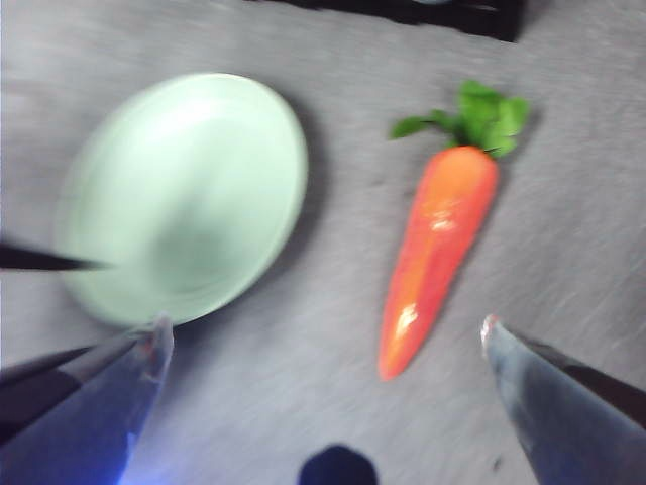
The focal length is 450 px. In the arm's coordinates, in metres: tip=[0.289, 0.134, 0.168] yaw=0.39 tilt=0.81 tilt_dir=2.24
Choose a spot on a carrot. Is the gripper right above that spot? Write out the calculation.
Carrot: pixel (440, 257)
Going straight down, the gripper lands at: (399, 382)
Offset right in the picture ≈ 0.031 m
Offset up in the picture ≈ 0.066 m
Picture right, in the arm's axes = (cos(yaw), sin(yaw)) = (cos(0.39), sin(0.39)) = (0.925, 0.380)
Picture up, in the arm's axes = (-sin(yaw), cos(yaw)) = (-0.380, 0.925)
Move = offset right × picture right + offset up × picture up = 0.031 × (0.925, 0.380) + 0.066 × (-0.380, 0.925) = (0.004, 0.073) m
Target = tip + move = (0.289, 0.134) + (0.004, 0.073) = (0.293, 0.207) m
Length of the move = √(0.004² + 0.073²) = 0.073 m
Lined up (within 0.02 m)? 0.073 ≥ 0.02, so no
